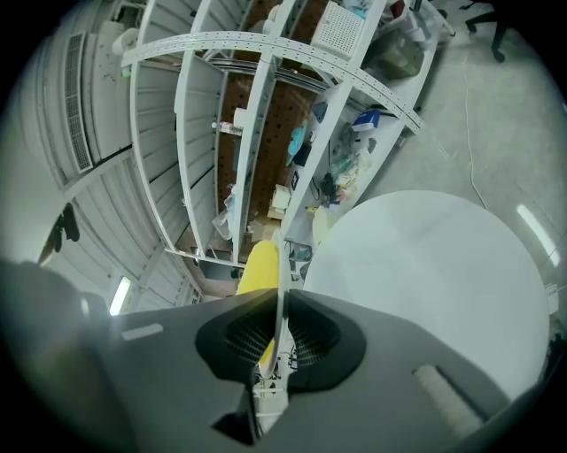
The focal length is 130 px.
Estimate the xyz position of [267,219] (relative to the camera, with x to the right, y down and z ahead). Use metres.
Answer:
(-0.168, -0.045, 1.252)

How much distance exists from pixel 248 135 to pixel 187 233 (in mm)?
2257

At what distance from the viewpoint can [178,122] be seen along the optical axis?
1.770 feet

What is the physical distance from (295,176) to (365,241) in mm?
895

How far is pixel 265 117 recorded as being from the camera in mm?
1025

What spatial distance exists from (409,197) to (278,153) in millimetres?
1384

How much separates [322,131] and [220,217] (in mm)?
1155

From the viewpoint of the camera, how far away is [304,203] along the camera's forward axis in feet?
5.293

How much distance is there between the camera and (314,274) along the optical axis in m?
0.383

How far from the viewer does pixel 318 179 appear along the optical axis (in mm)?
1383

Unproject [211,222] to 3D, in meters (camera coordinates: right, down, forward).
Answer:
(-0.970, -0.028, 1.615)

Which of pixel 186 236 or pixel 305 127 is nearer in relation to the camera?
pixel 305 127

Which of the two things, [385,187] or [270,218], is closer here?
[385,187]

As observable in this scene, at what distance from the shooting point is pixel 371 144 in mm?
798

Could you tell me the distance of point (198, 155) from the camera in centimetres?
91.7

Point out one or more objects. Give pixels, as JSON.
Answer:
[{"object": "plate", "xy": [280, 284]}]

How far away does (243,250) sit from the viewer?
2401mm

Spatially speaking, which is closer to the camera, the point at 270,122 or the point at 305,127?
the point at 305,127
